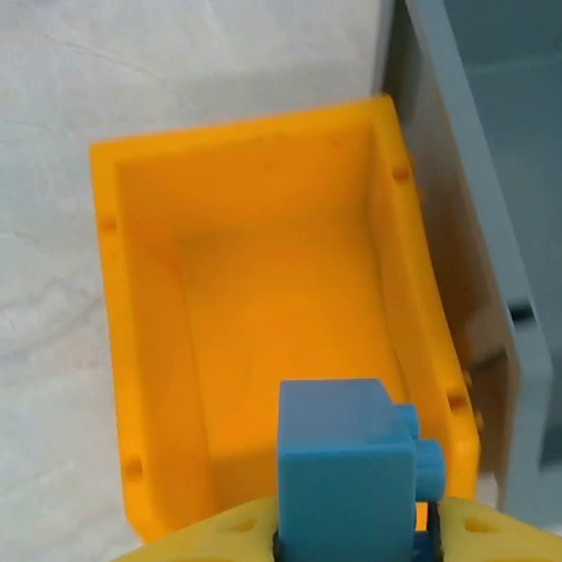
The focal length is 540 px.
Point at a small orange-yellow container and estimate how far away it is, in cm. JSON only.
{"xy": [265, 261], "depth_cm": 27.2}
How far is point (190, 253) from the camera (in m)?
0.269
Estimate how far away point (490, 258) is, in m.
0.158
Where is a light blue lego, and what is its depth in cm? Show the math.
Location: (356, 464)
Edge pixels: (278, 515), (414, 515)
Apparent size = 414 - 278 = 136 px
Real size ≈ 1.8 cm
Depth = focal length × real size / apparent size = 540 × 1.8 / 136 = 7.1 cm
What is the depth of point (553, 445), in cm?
22.8
